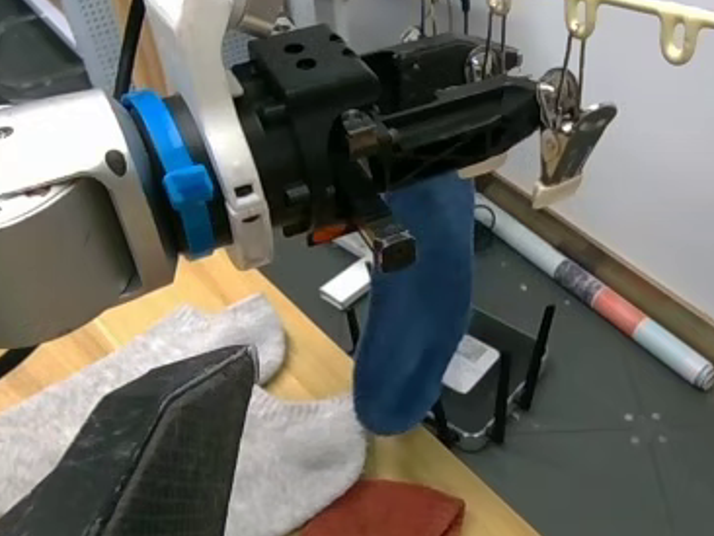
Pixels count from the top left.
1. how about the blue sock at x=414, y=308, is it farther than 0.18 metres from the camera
Yes
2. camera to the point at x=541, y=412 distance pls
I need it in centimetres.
Roughly 120.9 centimetres.
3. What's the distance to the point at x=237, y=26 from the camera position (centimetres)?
Roughly 21.2 centimetres from the viewpoint.
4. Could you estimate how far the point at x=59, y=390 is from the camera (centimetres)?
The camera is 44.6 centimetres from the point at x=59, y=390.
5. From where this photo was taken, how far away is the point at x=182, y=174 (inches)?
The depth is 8.6 inches.
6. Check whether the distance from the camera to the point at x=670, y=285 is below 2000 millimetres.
Yes
